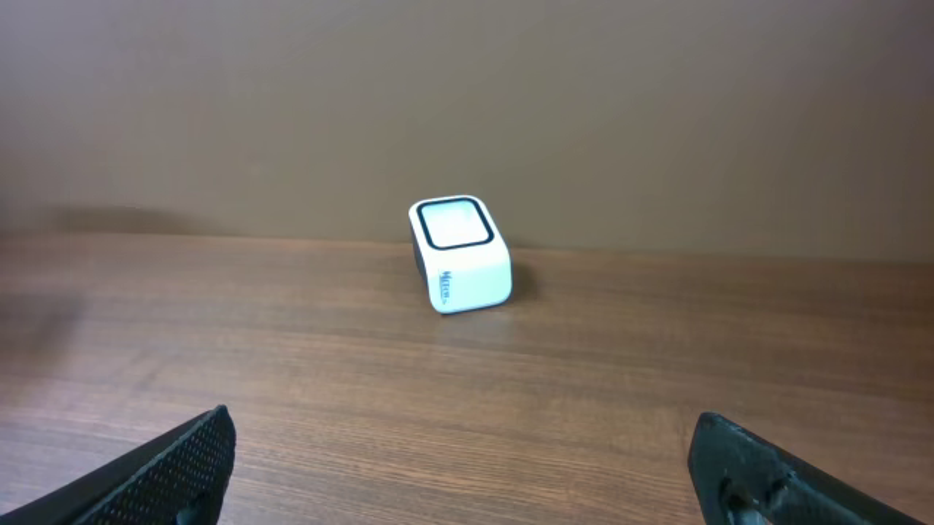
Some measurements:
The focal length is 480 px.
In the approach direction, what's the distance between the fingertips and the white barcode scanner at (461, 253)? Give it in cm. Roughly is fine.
Estimated 37 cm.
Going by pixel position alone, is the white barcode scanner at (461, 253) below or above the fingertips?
In the frame, the white barcode scanner at (461, 253) is above the fingertips.
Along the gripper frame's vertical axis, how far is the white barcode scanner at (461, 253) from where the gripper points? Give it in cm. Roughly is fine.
It's 12 cm down.
